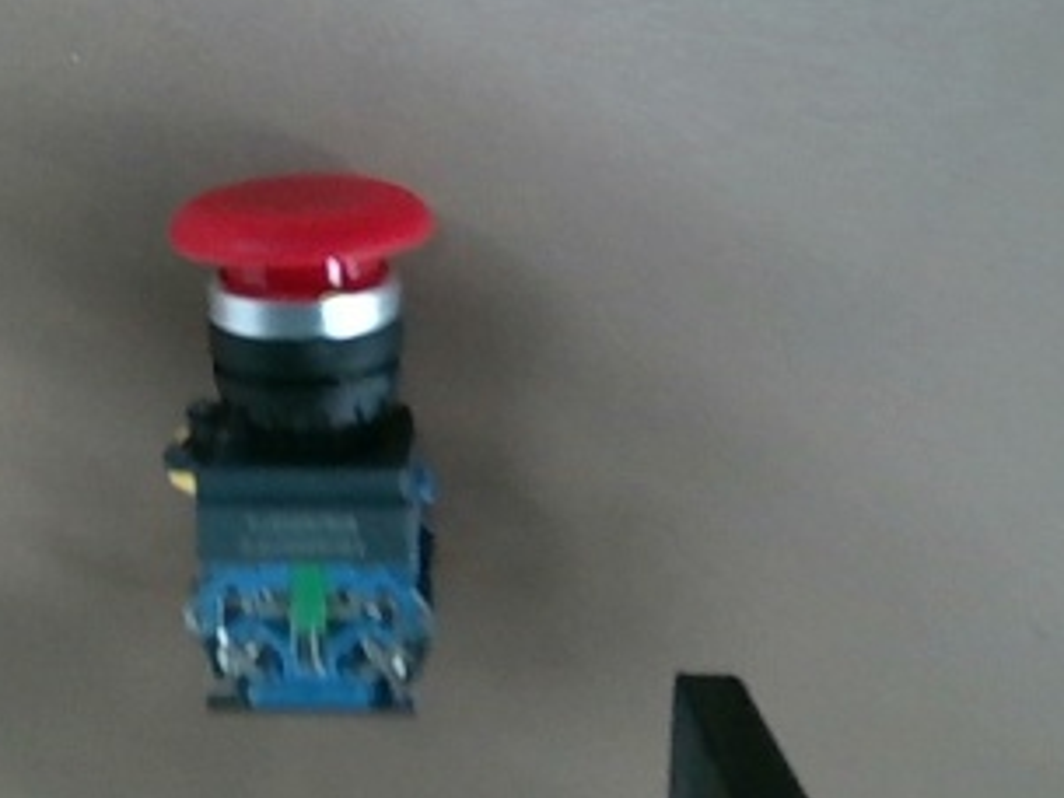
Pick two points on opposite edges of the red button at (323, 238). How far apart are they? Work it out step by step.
Actual span ≈ 3.6 cm
Edge pixels: (173, 238), (425, 238)
Span in pixels = 425 - 173 = 252 px
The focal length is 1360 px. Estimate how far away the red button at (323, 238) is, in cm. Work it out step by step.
Depth = focal length * actual span / span in pixels = 1360 * 3.6 / 252 = 19.4 cm
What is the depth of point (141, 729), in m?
0.236
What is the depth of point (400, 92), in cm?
21.7
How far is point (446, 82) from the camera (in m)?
0.216
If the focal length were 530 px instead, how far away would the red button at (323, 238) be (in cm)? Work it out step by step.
Depth = focal length * actual span / span in pixels = 530 * 3.6 / 252 = 7.6 cm
